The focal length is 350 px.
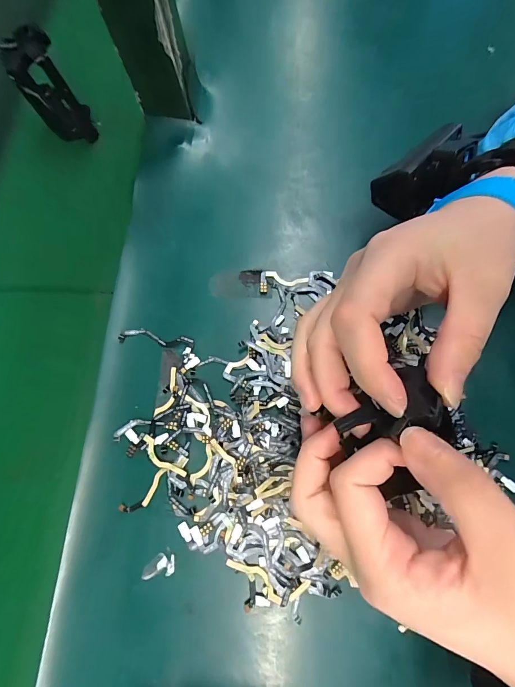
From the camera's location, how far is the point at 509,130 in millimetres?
214

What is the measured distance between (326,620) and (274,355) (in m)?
0.161

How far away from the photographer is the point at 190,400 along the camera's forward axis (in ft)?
0.780

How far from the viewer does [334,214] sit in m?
0.282

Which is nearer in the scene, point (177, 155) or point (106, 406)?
point (106, 406)

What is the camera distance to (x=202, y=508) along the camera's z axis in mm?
218

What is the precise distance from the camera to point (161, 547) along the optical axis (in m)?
0.213

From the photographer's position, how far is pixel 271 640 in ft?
0.639

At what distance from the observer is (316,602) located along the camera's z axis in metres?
0.197

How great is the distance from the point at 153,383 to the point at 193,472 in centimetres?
6.7

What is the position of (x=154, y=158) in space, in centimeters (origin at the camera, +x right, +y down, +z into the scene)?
(-8.7, -15.7, 30.5)

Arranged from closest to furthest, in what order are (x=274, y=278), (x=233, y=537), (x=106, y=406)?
1. (x=233, y=537)
2. (x=106, y=406)
3. (x=274, y=278)

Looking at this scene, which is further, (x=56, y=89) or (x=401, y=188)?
(x=56, y=89)

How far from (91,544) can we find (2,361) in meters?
0.305

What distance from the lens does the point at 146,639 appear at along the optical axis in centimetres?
19.9

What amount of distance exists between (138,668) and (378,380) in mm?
214

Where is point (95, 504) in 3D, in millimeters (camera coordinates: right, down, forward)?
(-101, 101, 219)

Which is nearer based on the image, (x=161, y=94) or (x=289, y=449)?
(x=289, y=449)

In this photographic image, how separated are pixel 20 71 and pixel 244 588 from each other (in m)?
0.402

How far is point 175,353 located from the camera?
0.251 meters

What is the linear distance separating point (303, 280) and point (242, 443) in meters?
0.127

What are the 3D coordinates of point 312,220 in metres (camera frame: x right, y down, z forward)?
(0.044, -0.098, 0.283)

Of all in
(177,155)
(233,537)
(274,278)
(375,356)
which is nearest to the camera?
(375,356)
